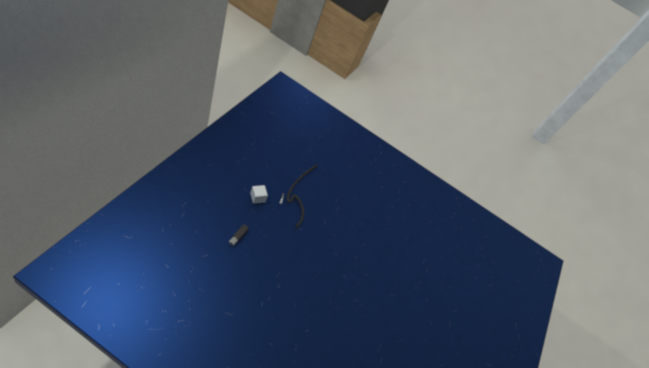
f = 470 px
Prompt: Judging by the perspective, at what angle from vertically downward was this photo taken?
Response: 41°

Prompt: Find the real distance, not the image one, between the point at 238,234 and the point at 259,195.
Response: 10.2 centimetres

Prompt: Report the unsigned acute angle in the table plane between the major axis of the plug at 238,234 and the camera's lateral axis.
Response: 61°

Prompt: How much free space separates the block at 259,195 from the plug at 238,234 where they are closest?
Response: 6.6 centimetres

